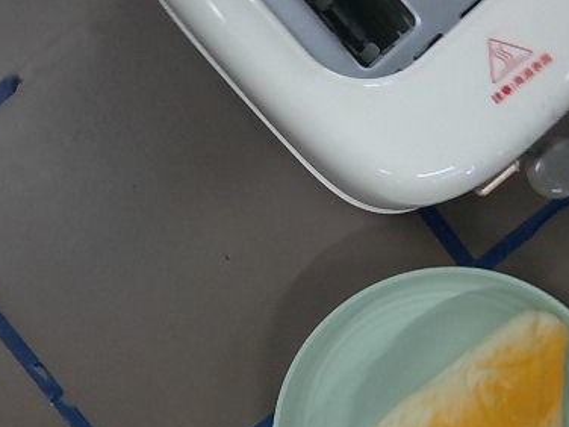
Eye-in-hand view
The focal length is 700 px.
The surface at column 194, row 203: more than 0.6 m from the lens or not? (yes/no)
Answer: no
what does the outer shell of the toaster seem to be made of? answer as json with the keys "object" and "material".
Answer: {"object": "toaster shell", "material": "plastic"}
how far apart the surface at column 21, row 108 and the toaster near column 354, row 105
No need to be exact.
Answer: 0.25 m
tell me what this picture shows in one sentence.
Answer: it's a view from above of part of a white toaster and a light green plate with a piece of bread on it, on a grey-brown surface marked with blue tape.
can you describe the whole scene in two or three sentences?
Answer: a glossy white toaster with a grey top and a red warning label sits at the top right of a grey-brown surface. below it is a pale green plate with a piece of bread on it, white with a yellow-orange patch. strips of blue tape are stuck to the surface around them.
